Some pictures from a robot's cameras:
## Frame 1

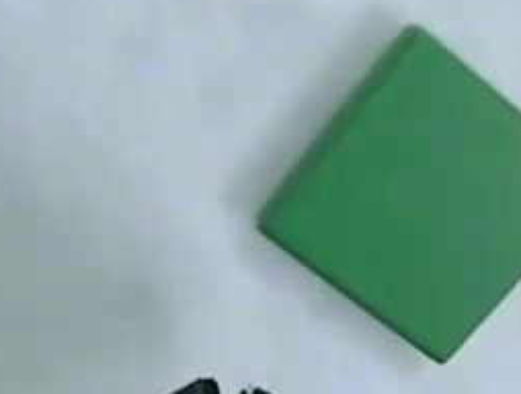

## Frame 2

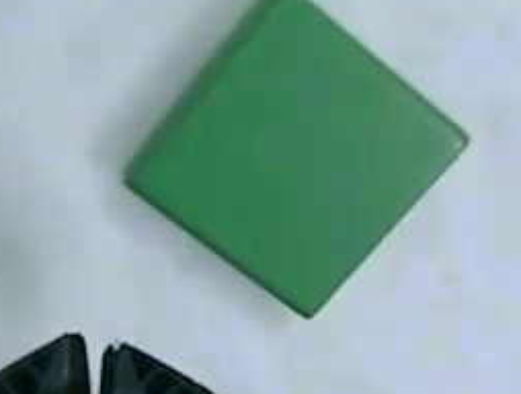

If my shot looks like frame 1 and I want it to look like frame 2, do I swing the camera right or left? right
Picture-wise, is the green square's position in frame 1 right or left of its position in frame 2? right
